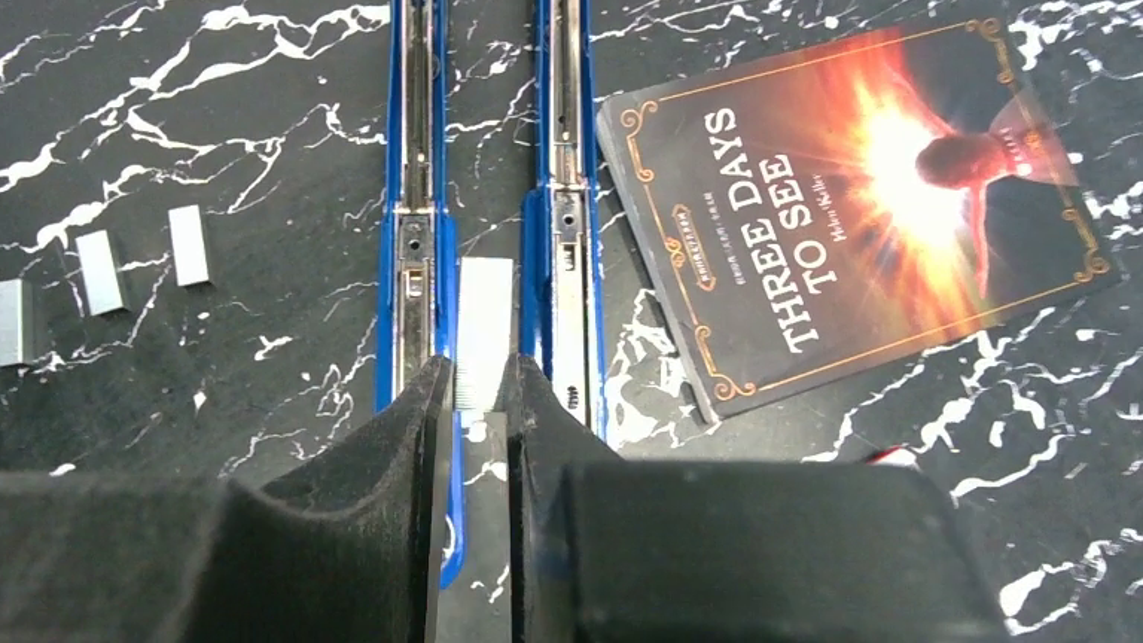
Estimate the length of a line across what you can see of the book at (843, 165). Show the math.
Actual size ≈ 14.4 cm
Edge pixels: (803, 49), (909, 354)
Size in pixels = sqrt((909 - 803)^2 + (354 - 49)^2) = 323 px
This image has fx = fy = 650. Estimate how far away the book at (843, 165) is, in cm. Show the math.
Depth = focal length * actual size / size in pixels = 650 * 14.4 / 323 = 29.0 cm
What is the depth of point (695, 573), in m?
0.031
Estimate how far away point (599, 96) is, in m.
0.306
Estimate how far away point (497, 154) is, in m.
0.294
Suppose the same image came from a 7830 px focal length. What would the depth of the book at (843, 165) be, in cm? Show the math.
Depth = focal length * actual size / size in pixels = 7830 * 14.4 / 323 = 349.1 cm
